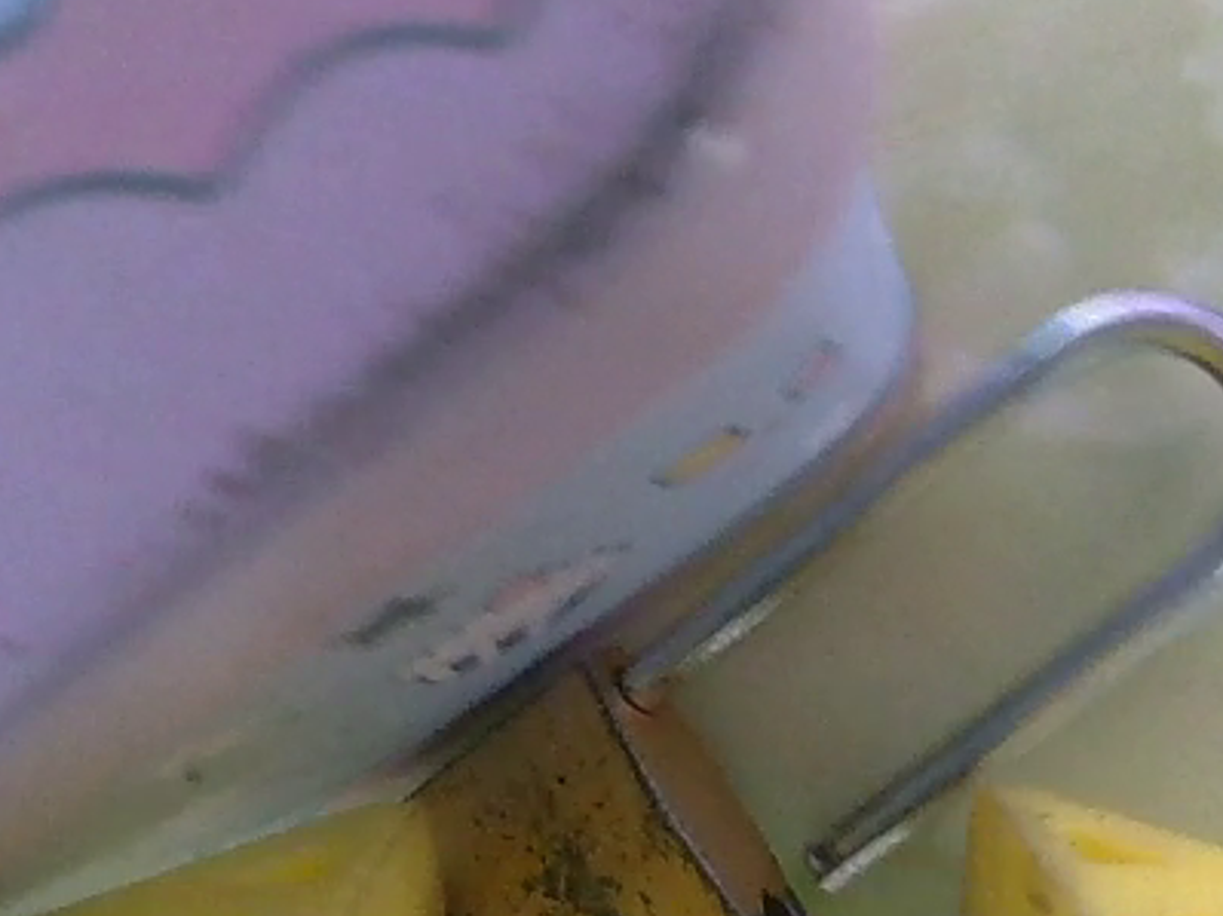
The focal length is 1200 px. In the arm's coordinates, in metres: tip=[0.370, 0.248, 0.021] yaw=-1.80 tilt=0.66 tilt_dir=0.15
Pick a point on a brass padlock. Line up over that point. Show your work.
Brass padlock: at (611, 893)
Going straight down, the gripper lands at: (702, 855)
Gap right in the picture ≈ -0.006 m
Gap up in the picture ≈ -0.001 m
Picture right, in the arm's axes = (cos(yaw), sin(yaw)) = (cos(-1.80), sin(-1.80)) = (-0.227, -0.974)
Picture up, in the arm's axes = (-sin(yaw), cos(yaw)) = (0.974, -0.227)
Move = gap right · picture right + gap up · picture up = -0.006 · (-0.227, -0.974) + (-0.001) · (0.974, -0.227) = (0.000, 0.006) m
Target = tip + move = (0.370, 0.248) + (0.000, 0.006) = (0.370, 0.254) m
Distance to move = √(0.000² + 0.006²) = 0.006 m
Already lined up (within 0.02 m)? 0.006 < 0.02, so yes
